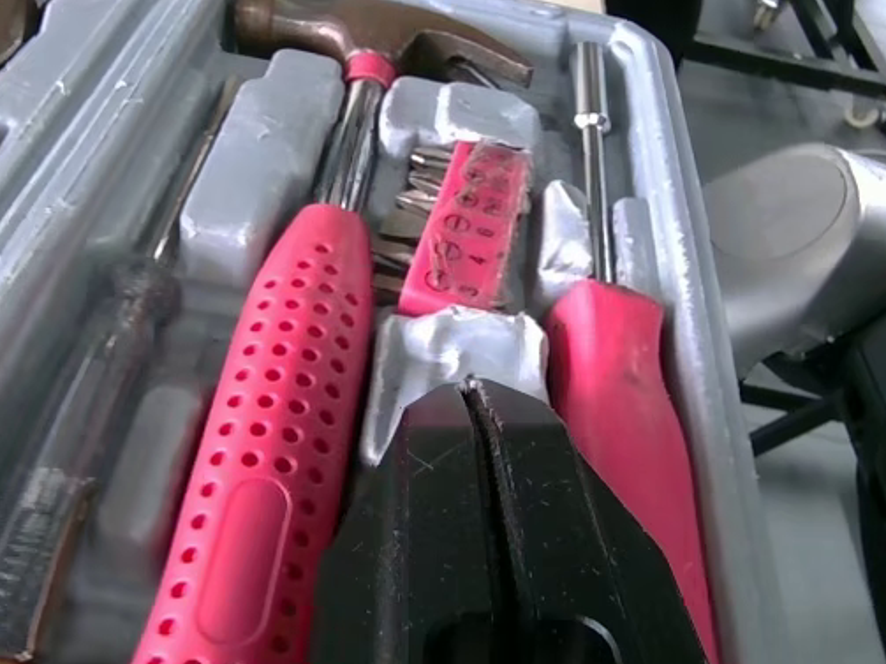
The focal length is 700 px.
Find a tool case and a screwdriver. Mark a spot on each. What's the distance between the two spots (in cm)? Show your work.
Tool case: at (90, 118), depth: about 13.1 cm
Screwdriver: at (610, 397), depth: about 11.2 cm
Difference across the image: about 10.6 cm
Depth difference = 13.1 - 11.2 = 1.9 cm
Straight-line distance = sqrt(difference across the image^2 + depth difference^2) = sqrt(10.6^2 + 1.9^2) = 10.8 cm
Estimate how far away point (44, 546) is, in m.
0.093
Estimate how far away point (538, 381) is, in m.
0.117
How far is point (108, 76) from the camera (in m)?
0.140
